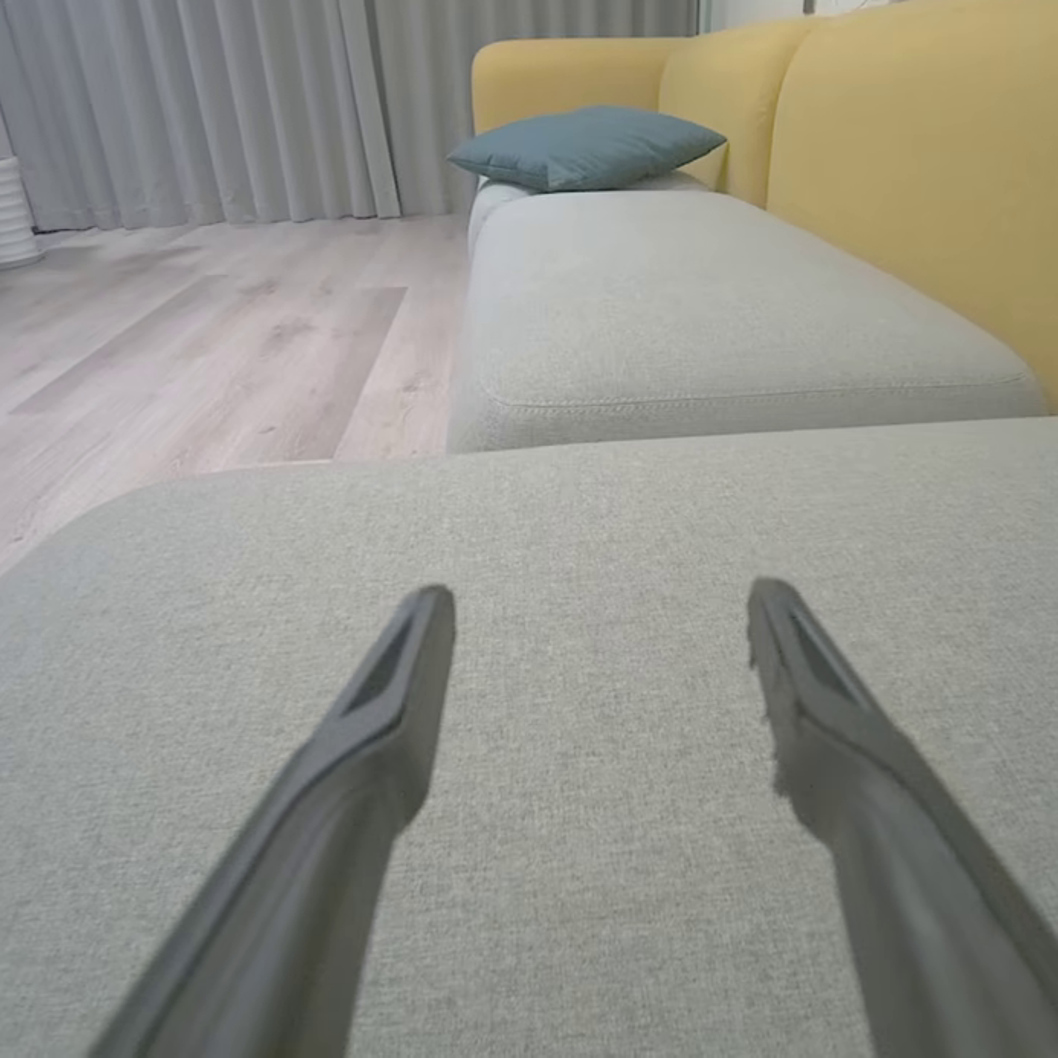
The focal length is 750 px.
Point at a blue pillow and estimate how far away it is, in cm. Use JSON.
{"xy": [600, 147], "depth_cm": 159.3}
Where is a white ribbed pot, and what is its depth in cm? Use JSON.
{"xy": [3, 246], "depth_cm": 266.6}
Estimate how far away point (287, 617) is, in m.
0.325
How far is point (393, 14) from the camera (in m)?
3.126
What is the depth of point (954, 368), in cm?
68.1
